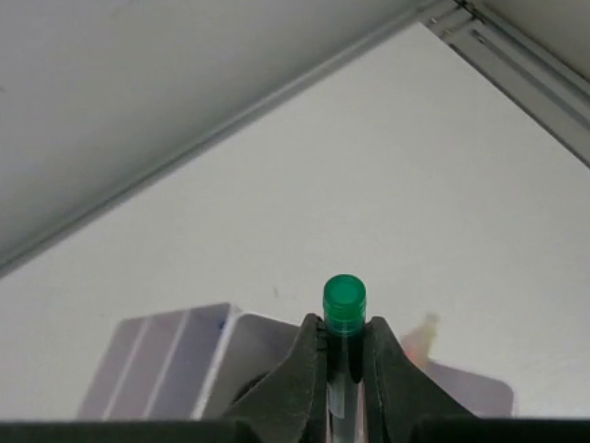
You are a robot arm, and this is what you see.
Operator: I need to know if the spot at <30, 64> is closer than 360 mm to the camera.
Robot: No
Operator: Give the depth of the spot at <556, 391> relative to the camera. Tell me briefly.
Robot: Around 321 mm.
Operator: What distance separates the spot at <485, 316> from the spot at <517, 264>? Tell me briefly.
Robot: Just about 49 mm.
